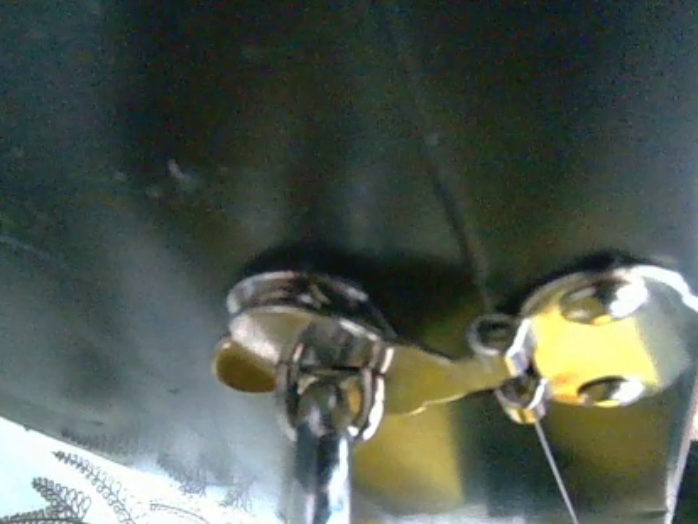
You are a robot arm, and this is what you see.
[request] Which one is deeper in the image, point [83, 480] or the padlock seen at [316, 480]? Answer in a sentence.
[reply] I'd go with point [83, 480].
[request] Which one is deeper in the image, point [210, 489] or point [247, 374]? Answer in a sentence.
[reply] I'd go with point [210, 489].
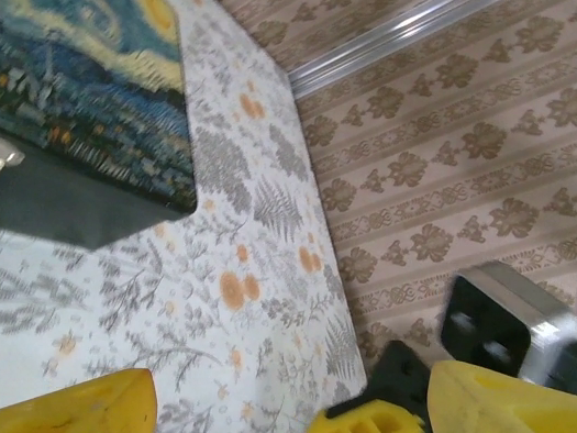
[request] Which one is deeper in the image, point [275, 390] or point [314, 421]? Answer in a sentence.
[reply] I'd go with point [275, 390].
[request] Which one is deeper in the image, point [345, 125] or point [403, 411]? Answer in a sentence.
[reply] I'd go with point [345, 125].
